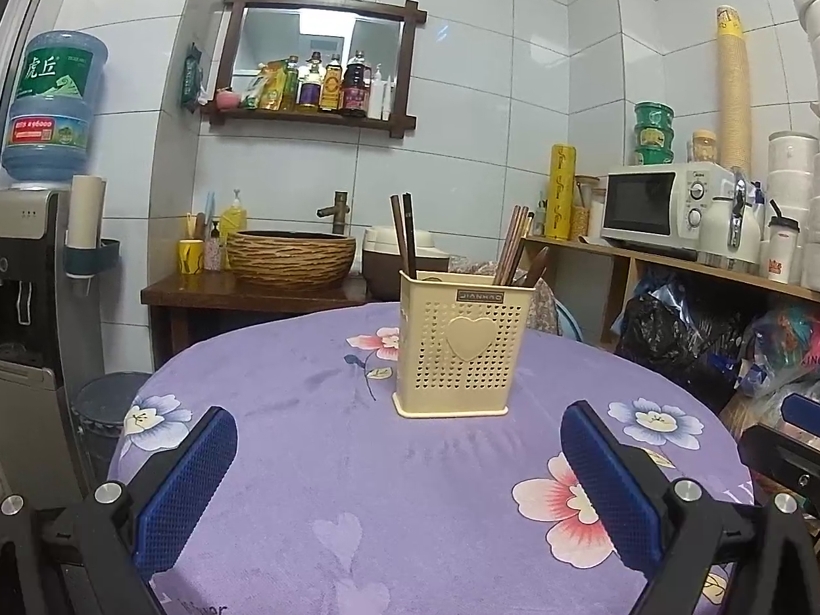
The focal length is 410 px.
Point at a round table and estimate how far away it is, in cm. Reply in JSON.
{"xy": [333, 444], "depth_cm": 36.0}
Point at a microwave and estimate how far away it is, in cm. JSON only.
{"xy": [665, 208], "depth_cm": 94.4}
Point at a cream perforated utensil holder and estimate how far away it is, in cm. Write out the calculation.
Pixel: (456, 344)
Edge pixels: (399, 343), (519, 351)
Size in pixels = sqrt((519 - 399)**2 + (351 - 343)**2) = 120 px
Real size ~ 13.4 cm
Depth = focal length * real size / size in pixels = 410 * 13.4 / 120 = 45.8 cm
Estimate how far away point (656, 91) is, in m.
1.209
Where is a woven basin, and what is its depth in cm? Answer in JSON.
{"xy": [290, 259], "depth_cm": 99.3}
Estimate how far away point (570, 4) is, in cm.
140.8
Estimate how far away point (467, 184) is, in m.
1.502
